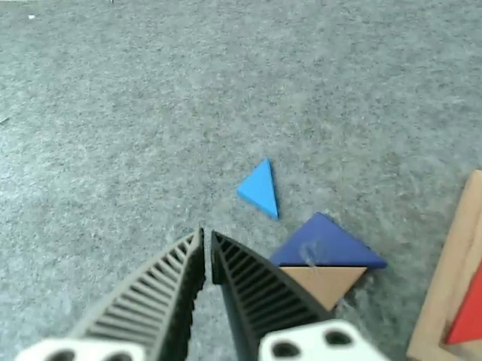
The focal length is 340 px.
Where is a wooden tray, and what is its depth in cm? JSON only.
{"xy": [444, 301], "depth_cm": 16.6}
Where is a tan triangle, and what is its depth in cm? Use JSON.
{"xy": [325, 282], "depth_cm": 17.8}
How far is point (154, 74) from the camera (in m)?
0.323
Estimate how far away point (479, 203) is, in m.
0.186
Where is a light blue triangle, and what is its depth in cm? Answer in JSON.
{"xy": [260, 190], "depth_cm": 22.5}
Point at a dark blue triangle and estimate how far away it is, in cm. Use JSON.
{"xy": [325, 244], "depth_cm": 19.1}
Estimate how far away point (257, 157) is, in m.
0.248
